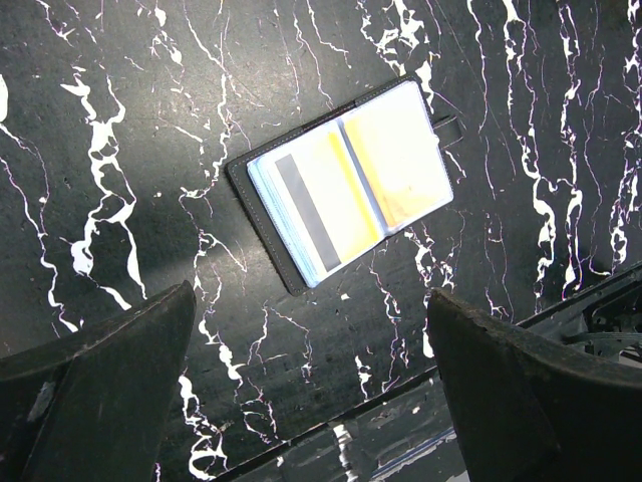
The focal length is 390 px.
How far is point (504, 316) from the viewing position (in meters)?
0.369

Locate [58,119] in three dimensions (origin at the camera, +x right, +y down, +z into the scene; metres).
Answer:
(-0.140, -0.068, 0.213)

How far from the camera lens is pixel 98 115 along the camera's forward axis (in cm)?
22.0

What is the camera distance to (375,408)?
33.4 cm

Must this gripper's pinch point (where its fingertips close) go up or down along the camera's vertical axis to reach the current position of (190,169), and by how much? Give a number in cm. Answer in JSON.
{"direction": "up", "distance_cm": 6.5}

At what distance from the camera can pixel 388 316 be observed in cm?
31.9

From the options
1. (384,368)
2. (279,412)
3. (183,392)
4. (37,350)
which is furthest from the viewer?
(384,368)

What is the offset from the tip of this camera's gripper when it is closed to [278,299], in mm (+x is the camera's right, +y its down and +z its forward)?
(-23, 21, 132)

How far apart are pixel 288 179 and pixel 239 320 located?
10.3cm

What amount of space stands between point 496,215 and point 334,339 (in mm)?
178

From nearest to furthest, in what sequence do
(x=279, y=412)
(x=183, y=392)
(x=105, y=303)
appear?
(x=105, y=303)
(x=183, y=392)
(x=279, y=412)

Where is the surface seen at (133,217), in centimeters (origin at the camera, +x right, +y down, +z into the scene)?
(-10.8, -1.6, 23.6)

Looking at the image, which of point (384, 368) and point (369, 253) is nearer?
point (369, 253)

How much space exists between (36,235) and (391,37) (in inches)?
10.25

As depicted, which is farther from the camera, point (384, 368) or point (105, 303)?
point (384, 368)

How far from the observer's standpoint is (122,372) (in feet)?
0.313

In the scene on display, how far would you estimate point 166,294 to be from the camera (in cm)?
13.1

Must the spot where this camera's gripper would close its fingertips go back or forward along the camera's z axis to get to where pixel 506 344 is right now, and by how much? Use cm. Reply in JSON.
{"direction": "back", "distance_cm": 6.0}

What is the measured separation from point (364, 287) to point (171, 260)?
5.65 inches

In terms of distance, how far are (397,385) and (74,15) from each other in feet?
1.114

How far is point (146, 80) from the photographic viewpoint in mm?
225

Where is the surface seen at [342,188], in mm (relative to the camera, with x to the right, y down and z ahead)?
(20, -38, 272)

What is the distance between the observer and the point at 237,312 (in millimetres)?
271

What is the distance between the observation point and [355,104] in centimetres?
27.2

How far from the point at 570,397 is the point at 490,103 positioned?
306mm

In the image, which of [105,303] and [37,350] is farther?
[105,303]

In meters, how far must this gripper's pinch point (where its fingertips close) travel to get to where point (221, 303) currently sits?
0.133
